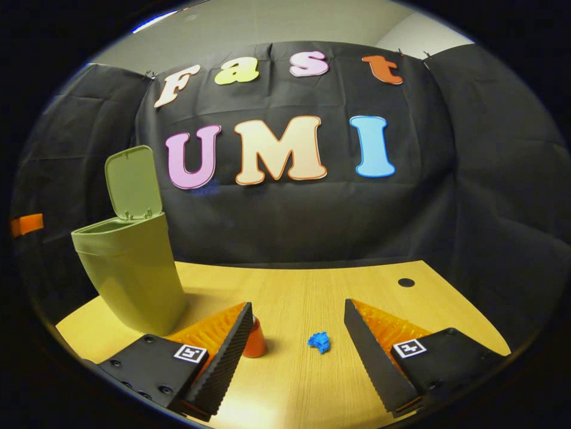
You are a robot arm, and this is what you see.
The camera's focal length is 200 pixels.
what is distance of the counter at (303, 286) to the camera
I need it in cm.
53.0 centimetres
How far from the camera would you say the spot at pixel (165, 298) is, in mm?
327 millimetres
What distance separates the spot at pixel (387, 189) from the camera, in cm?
68.4 centimetres
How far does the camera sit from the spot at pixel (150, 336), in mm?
61 millimetres
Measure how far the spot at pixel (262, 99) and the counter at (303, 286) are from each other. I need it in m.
0.829 metres
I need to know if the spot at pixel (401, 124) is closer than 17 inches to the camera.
Nope
